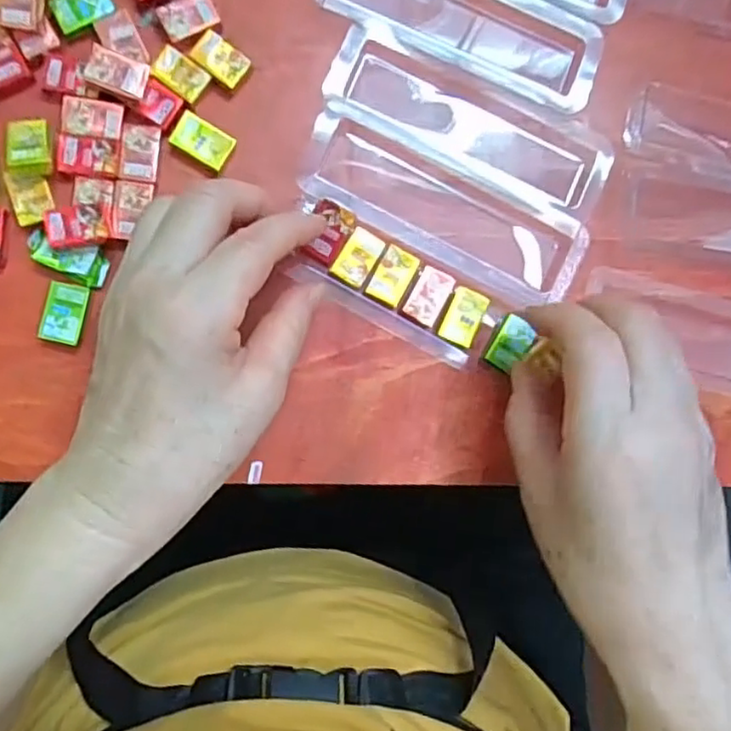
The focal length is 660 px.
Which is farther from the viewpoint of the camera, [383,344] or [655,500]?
[383,344]

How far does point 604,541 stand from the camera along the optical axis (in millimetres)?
236

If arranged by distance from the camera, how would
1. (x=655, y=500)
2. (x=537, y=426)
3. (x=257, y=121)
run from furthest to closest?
(x=257, y=121) > (x=537, y=426) > (x=655, y=500)

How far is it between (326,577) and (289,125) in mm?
235

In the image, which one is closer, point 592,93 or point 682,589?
point 682,589

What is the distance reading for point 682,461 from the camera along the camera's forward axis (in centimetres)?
23.8

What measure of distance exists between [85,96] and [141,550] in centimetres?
19.5

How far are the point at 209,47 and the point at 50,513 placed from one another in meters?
0.208

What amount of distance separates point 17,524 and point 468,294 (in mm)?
210

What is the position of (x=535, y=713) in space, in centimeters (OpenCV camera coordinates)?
(9.4, 19.4, 36.7)

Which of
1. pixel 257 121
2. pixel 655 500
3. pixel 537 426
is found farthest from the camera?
pixel 257 121

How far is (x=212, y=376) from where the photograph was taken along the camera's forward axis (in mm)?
236

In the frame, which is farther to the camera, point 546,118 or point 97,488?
point 546,118

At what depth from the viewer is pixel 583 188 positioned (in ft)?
1.066

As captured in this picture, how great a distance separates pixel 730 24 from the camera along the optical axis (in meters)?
0.346

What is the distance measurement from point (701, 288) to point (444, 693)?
0.777ft

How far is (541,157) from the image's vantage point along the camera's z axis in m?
0.331

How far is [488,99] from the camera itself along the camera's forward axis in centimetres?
32.2

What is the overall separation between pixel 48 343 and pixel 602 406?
0.232 meters

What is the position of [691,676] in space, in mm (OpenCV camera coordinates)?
(119, 114, 241)

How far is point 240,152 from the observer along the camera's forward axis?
0.991 feet

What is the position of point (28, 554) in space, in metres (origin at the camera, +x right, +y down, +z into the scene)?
(-0.119, 0.067, 0.233)

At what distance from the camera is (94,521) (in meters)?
0.229
